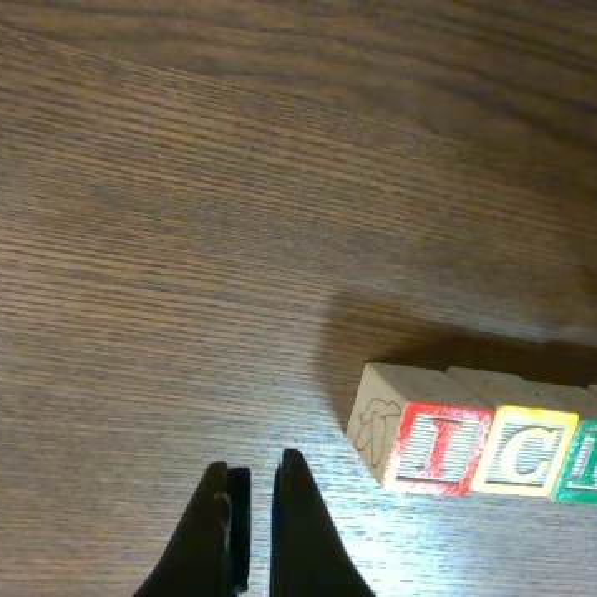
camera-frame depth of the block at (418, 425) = 15.5cm
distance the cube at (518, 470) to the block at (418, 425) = 4.0cm
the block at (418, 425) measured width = 4.1cm
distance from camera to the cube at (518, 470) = 16.5cm
